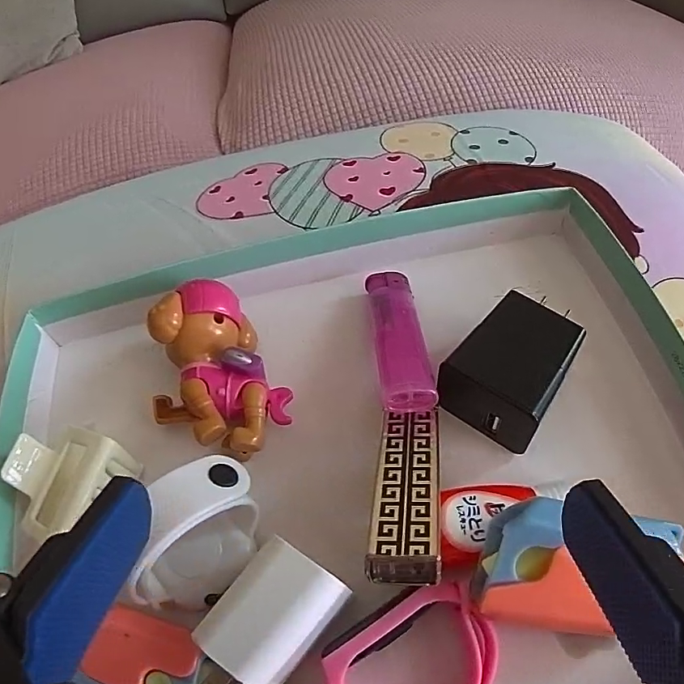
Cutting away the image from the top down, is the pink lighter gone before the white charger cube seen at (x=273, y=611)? yes
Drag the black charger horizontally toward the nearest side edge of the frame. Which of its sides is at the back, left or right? left
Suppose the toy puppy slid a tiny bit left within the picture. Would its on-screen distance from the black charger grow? yes
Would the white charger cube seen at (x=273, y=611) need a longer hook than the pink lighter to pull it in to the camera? no
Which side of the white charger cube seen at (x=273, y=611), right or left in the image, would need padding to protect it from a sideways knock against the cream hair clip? left
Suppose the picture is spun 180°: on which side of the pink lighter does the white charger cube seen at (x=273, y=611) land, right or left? right
